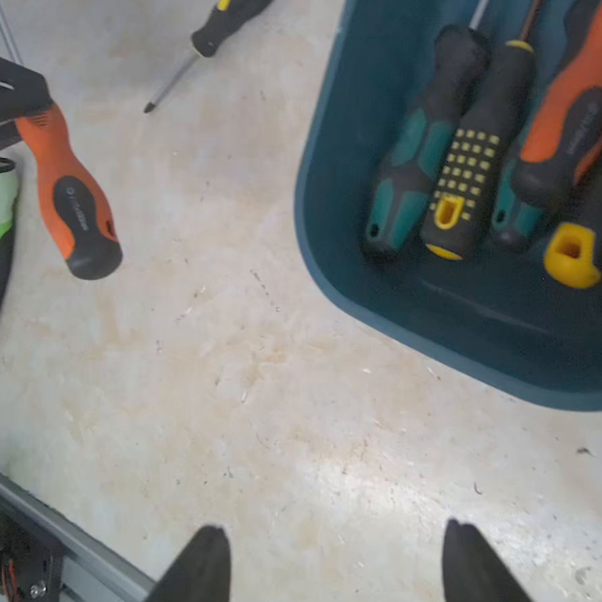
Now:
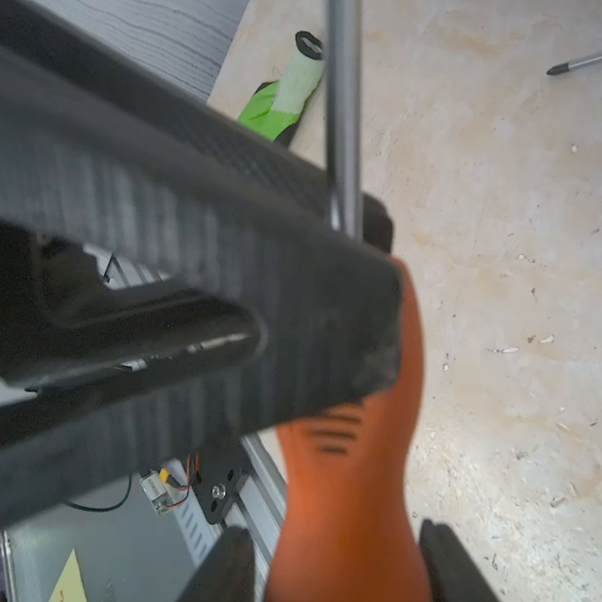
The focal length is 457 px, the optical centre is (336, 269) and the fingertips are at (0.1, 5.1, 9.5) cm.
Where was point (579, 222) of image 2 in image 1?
[193, 199]
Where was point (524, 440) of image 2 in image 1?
[215, 367]
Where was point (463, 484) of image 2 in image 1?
[196, 429]
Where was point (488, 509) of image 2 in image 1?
[214, 436]
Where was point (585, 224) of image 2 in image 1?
[195, 198]
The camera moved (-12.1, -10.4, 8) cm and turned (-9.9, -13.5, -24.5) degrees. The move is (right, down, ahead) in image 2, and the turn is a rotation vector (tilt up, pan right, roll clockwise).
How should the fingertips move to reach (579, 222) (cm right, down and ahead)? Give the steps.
Match in image 1: (193, 199)
Lens distortion: small
Without the rotation = (193, 199) rotated by (9.9, 13.5, 24.5) degrees = (357, 89)
Parallax in x = 357 - 579 = -222 px
Pixels from centre = 357 - 336 = 21 px
Depth = (focal length × move right - pixels from centre × move ahead) / parallax = (457 × (-12.1) - 21 × 8) / (-222) = (-5529.7 - 168) / (-222) = -5697.7 / (-222) = 25.7 cm
Right of the camera = (x - centre x) × depth / focal length = (579 - 336) × 25.7 / 457 = 13.7 cm
Down from the camera = (y - centre y) × depth / focal length = (222 - 269) × 25.7 / 457 = -2.6 cm
Offset = (right, down, depth) - fingertips = (13.7, -2.6, 25.7) - (0.1, 5.1, 9.5) = (13.6, -7.7, 16.2) cm
Between the fingers? no
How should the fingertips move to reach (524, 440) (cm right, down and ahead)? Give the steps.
Match in image 1: (215, 367)
Lens distortion: small
Without the rotation = (215, 367) rotated by (9.9, 13.5, 24.5) degrees = (312, 253)
Parallax in x = 312 - 524 = -212 px
Pixels from centre = 312 - 336 = -24 px
Depth = (focal length × move right - pixels from centre × move ahead) / parallax = (457 × (-12.1) - (-24) × 8) / (-212) = (-5529.7 - (-192)) / (-212) = -5337.7 / (-212) = 25.2 cm
Right of the camera ≈ 10.4 cm
Down from the camera ≈ 8.7 cm
Offset = (right, down, depth) - fingertips = (10.4, 8.7, 25.2) - (0.1, 5.1, 9.5) = (10.3, 3.6, 15.7) cm
Between the fingers? no
